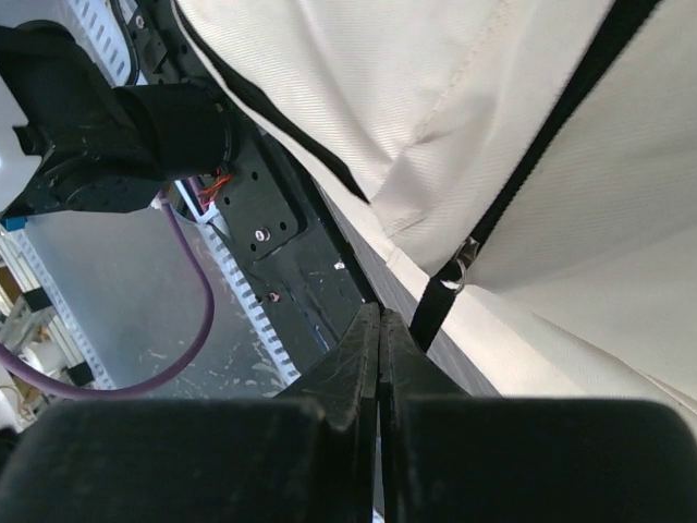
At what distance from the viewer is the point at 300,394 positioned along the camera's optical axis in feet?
0.27

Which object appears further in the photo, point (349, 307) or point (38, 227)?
point (38, 227)

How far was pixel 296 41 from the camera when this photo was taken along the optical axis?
187mm

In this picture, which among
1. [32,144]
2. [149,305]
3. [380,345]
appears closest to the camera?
[380,345]

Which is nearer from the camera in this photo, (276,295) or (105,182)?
(105,182)

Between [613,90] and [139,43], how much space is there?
0.35 metres

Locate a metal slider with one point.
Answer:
[463,263]

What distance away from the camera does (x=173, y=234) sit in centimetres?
44.0

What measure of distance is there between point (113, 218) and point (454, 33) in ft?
1.44

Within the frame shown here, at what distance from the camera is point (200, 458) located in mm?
33

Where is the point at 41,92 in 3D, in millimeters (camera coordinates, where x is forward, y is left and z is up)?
(231, 142, 79)

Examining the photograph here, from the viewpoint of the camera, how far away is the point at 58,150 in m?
0.22

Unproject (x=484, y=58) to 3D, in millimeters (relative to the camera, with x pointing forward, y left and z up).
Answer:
(153, -45, 68)

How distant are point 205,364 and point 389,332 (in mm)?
402

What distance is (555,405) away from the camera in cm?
3.4

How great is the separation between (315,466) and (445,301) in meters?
0.11

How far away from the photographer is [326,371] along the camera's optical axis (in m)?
0.09

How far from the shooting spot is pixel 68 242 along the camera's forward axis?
22.98 inches
